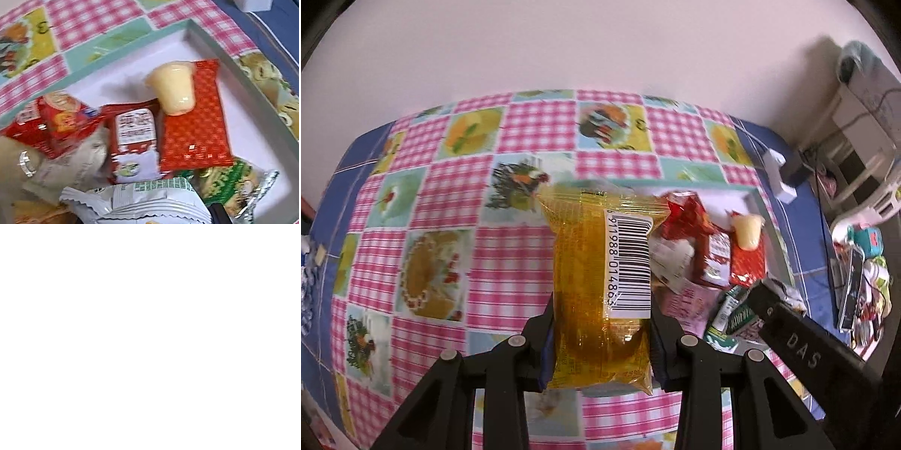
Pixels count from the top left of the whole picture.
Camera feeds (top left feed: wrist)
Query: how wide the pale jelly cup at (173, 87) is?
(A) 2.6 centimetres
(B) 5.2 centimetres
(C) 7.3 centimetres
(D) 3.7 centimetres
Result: D
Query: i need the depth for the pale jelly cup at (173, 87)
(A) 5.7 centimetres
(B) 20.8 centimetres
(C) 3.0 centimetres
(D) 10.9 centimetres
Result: B
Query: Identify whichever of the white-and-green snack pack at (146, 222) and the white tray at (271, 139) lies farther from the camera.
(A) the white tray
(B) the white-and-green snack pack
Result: A
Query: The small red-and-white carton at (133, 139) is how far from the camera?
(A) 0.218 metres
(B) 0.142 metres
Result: A
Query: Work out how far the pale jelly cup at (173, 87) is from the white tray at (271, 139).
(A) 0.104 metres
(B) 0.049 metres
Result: A
